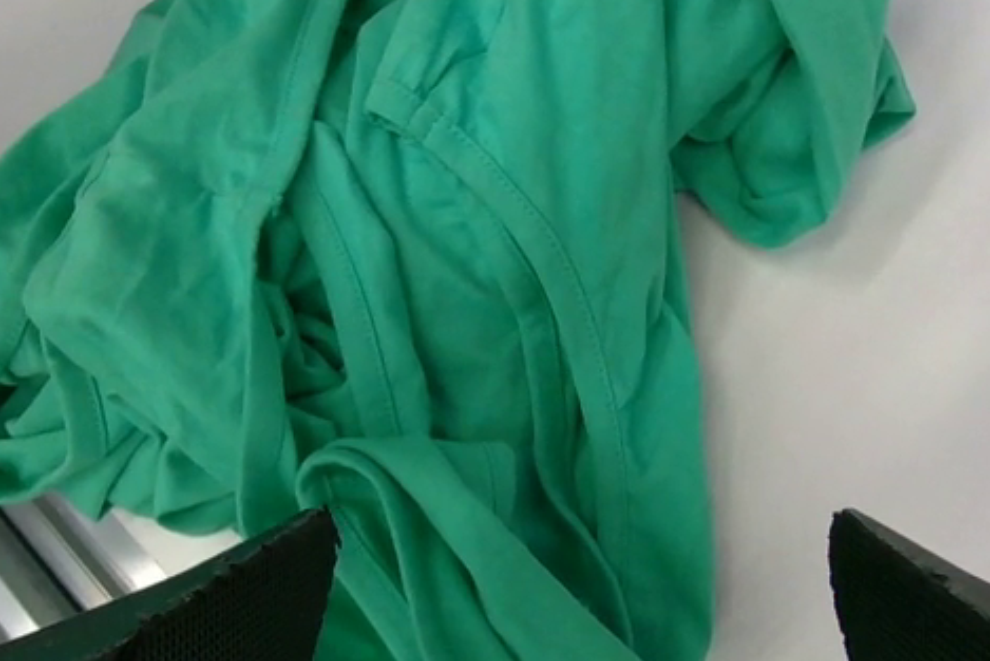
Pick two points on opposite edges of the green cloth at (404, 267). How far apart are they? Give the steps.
Physical size ~ 21.7 cm
Opposite edges: (33, 128), (695, 377)
Apparent size = sqrt((695 - 33)**2 + (377 - 128)**2) = 707 px
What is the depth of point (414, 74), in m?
0.223
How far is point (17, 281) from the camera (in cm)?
23.7
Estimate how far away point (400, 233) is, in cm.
23.0
